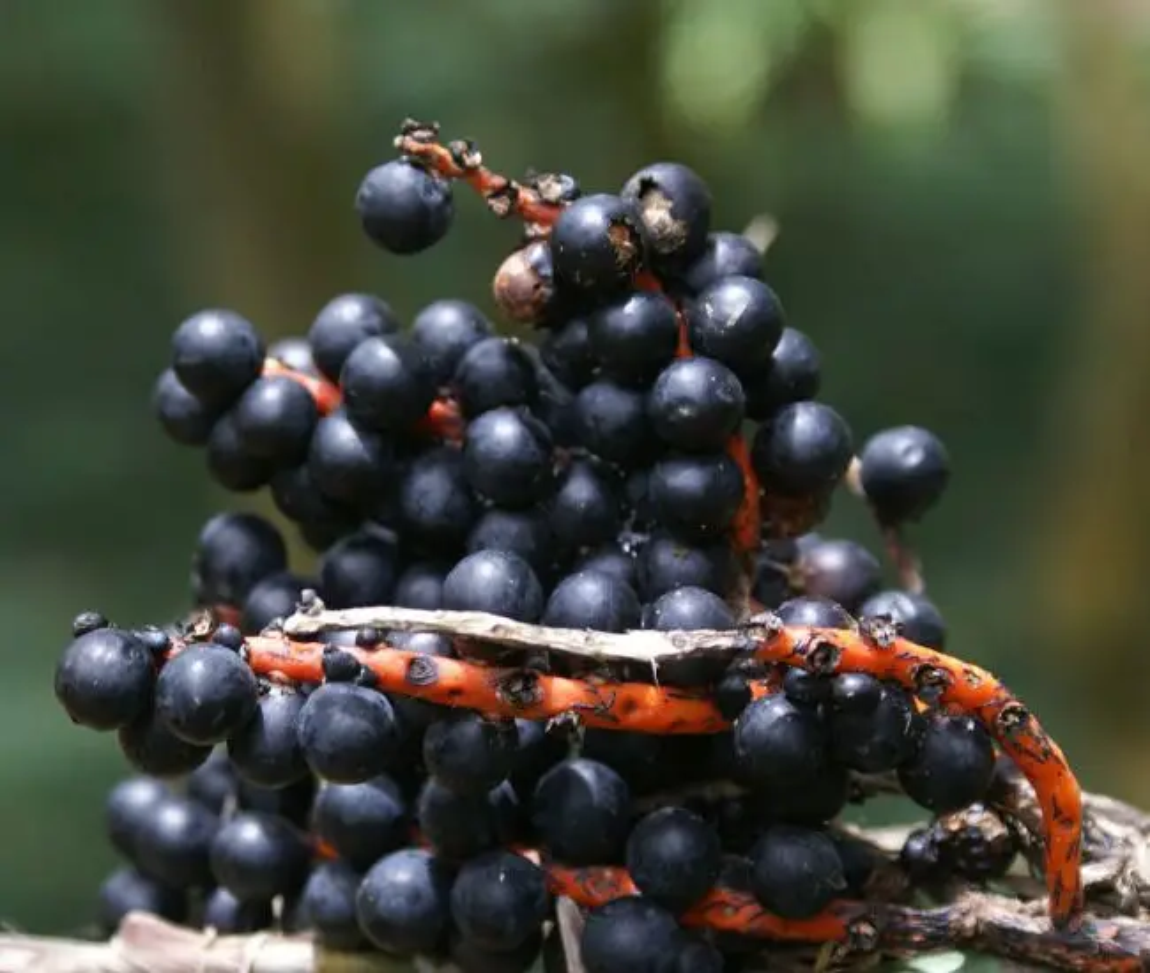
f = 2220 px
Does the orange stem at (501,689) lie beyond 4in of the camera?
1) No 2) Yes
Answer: 2)
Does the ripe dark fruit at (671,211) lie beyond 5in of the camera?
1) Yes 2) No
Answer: 1)
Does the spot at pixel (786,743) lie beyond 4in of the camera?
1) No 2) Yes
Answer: 2)
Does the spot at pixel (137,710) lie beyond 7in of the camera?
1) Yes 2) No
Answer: 1)
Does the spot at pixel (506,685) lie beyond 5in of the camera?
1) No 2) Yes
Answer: 2)
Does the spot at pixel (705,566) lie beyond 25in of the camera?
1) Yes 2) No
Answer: 2)
